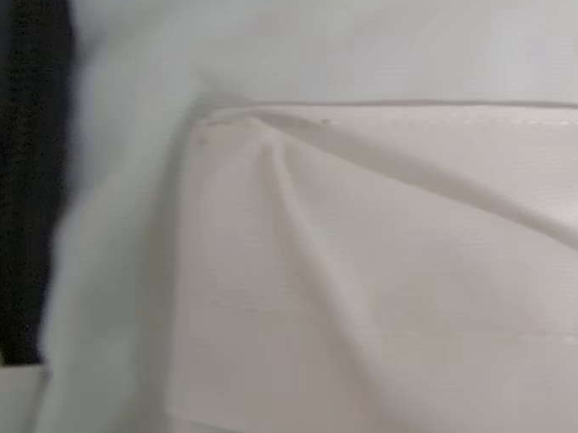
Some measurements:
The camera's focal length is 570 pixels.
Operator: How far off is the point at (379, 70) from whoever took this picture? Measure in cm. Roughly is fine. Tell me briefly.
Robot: That's 12 cm.
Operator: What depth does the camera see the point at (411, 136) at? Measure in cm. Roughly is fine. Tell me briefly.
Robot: 12 cm from the camera.
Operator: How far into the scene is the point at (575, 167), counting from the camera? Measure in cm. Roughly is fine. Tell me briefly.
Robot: Estimated at 11 cm.
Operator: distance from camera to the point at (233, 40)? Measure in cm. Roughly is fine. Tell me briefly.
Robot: 12 cm.
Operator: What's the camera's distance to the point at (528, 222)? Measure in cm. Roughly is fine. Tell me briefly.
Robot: Close to 11 cm.
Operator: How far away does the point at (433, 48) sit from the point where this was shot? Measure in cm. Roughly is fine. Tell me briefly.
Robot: Roughly 12 cm.
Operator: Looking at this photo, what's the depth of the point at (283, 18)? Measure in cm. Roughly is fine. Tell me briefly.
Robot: 12 cm.
